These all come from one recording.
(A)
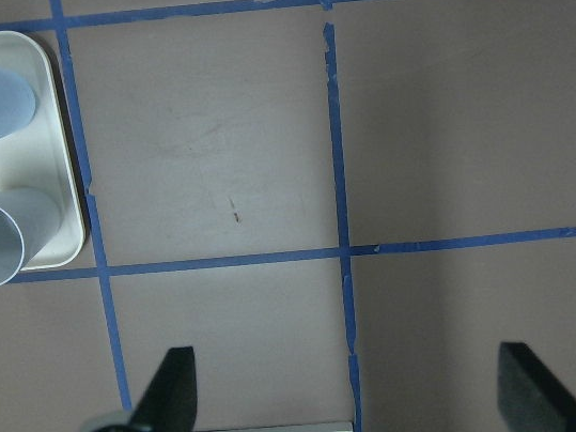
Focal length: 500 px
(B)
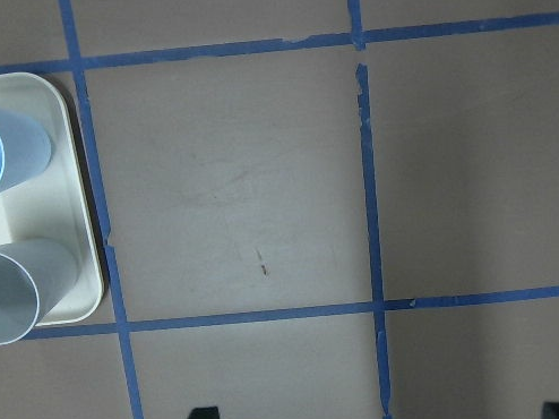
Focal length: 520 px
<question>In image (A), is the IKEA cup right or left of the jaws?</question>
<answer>left</answer>
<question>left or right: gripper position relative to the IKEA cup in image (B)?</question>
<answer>right</answer>
